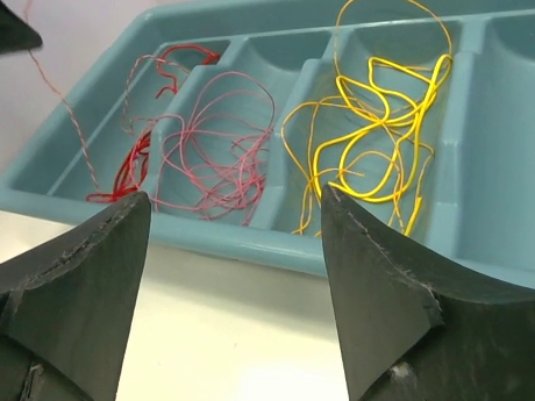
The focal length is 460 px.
Going 0.05m along the direction the fingers point: short of the teal tray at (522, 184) still? Yes.
